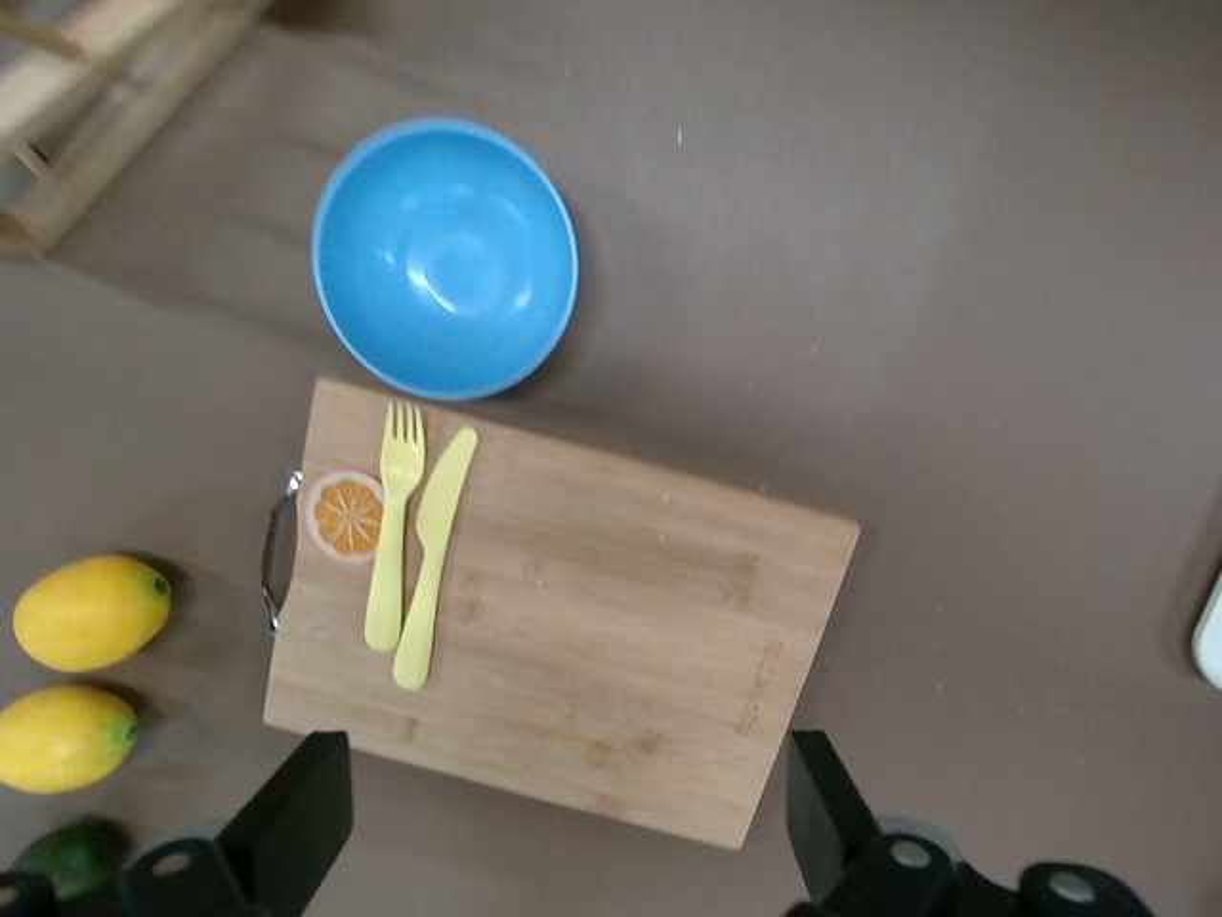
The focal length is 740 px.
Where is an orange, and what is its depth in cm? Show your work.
Location: (346, 497)
Endpoints: (336, 558), (351, 471)
Span in the image = √((351 − 336)² + (558 − 471)²) = 88 px
Real span ≈ 5.5 cm
Depth = focal length × real span / span in the image = 740 × 5.5 / 88 = 46.2 cm
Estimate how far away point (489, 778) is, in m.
0.485
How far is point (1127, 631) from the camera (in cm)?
45.5
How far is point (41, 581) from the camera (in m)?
0.440
